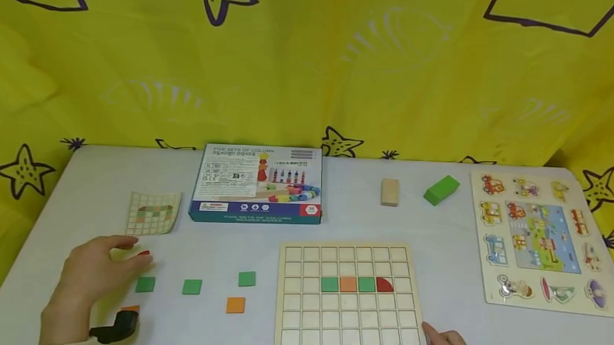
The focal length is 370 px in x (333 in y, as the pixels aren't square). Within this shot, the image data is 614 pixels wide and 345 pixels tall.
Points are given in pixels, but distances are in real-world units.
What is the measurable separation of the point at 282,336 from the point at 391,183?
36.1 cm

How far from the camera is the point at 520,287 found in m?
0.557

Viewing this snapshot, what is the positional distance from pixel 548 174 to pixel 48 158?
958 millimetres

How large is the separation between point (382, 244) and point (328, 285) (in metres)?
0.121

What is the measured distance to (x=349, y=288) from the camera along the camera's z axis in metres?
0.564

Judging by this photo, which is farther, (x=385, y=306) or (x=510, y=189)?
(x=510, y=189)

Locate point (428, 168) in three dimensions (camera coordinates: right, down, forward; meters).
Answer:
(0.244, -0.009, 0.730)

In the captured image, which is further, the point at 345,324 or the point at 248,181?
the point at 248,181

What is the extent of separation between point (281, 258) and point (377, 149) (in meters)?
0.299

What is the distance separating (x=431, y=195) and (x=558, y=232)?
0.778 ft

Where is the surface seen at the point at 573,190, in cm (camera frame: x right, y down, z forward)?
(51.9, 3.7, 68.3)

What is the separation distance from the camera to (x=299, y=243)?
61.4cm

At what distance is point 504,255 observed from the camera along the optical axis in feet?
1.951

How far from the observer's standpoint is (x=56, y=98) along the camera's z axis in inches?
24.85

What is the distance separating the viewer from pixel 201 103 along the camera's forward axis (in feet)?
2.033

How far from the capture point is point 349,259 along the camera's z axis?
0.595m

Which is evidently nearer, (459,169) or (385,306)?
(385,306)

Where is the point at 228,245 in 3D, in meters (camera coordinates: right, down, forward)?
(-0.132, 0.135, 0.615)

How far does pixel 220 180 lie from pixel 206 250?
5.45 inches

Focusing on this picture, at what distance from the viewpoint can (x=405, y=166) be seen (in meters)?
0.731

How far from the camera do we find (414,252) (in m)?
0.603
